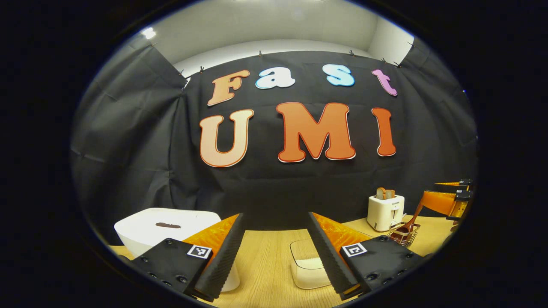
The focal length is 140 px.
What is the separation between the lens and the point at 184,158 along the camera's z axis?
2.407 ft

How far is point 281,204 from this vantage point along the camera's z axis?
0.59m

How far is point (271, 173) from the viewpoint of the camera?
60.1 centimetres

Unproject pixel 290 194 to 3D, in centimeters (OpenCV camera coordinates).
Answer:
(7.4, 19.2, 58.8)

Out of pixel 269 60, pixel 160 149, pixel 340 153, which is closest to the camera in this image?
pixel 340 153

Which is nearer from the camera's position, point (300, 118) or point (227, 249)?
point (227, 249)

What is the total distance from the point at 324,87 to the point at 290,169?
1.741 feet

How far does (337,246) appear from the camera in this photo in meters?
0.07

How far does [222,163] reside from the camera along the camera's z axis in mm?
636

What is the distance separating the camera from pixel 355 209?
1.781ft

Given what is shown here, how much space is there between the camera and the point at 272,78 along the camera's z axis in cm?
68.6

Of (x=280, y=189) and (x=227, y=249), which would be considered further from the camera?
(x=280, y=189)

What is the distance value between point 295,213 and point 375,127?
0.63 metres

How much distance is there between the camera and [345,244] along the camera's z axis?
7.2cm

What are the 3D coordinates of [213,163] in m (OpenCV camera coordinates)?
(-0.309, 0.040, 0.649)

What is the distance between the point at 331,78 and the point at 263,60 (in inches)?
20.43

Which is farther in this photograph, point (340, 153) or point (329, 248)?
point (340, 153)

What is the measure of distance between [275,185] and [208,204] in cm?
40.2

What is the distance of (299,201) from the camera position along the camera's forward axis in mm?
583

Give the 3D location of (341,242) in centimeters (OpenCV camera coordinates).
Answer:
(5.2, 7.6, 7.7)

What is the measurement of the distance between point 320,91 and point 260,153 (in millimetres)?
477

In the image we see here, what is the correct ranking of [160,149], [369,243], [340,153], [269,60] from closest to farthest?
1. [369,243]
2. [340,153]
3. [160,149]
4. [269,60]

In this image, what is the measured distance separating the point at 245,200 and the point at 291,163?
29.1 centimetres
